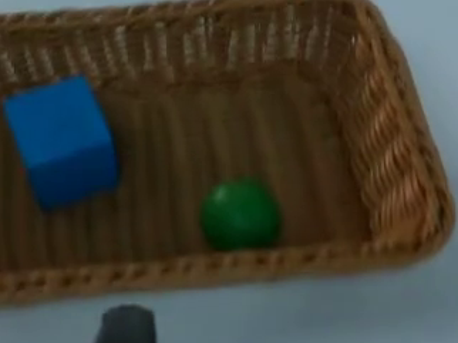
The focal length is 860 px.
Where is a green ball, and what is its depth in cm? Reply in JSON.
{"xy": [241, 215], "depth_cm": 46.1}
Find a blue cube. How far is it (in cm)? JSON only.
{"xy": [61, 138], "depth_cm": 47.5}
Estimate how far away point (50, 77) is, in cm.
54.9
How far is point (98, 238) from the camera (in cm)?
50.2
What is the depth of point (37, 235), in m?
0.51
